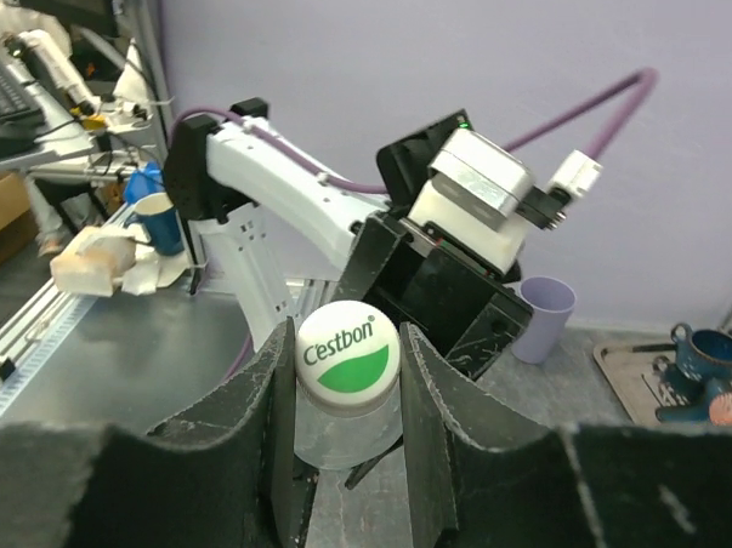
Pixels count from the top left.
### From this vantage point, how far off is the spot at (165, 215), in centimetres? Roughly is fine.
Roughly 90 centimetres.

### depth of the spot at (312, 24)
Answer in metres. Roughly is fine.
Roughly 0.66 metres.

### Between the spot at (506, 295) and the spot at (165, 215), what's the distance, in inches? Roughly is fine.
Roughly 32 inches.

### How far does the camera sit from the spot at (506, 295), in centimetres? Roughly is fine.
Roughly 23 centimetres.

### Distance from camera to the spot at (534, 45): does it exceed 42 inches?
No.

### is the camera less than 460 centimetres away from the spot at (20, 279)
Yes.

